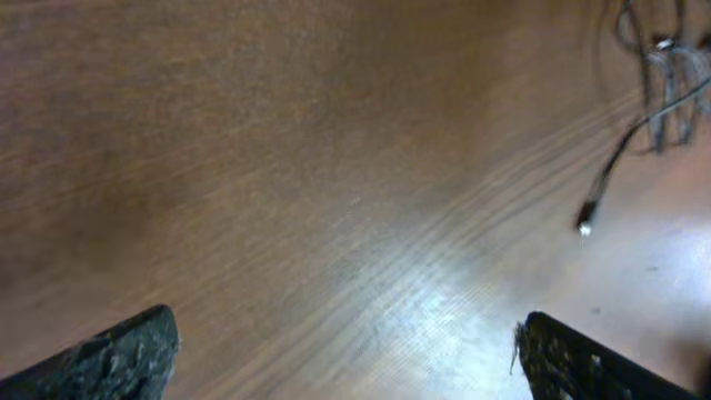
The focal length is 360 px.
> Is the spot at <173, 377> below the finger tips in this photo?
Yes.
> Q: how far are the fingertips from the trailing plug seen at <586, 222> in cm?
Approximately 25.0 centimeters.
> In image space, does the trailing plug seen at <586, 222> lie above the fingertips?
Yes.
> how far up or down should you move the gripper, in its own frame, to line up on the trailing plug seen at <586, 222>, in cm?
Down 6.3 centimeters.
